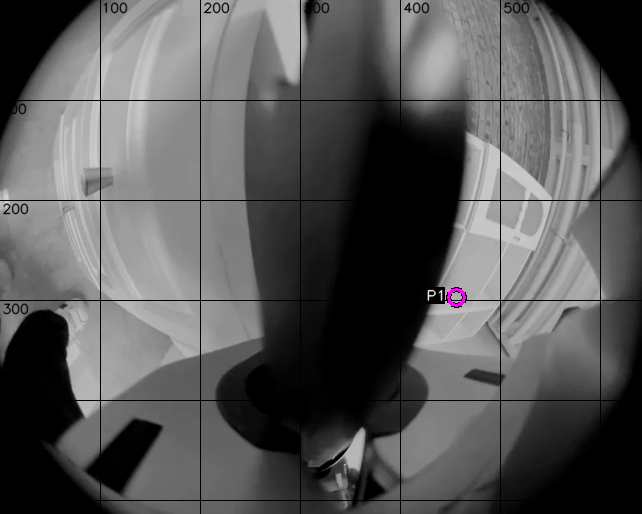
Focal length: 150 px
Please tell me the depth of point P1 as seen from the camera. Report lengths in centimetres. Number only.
63.6
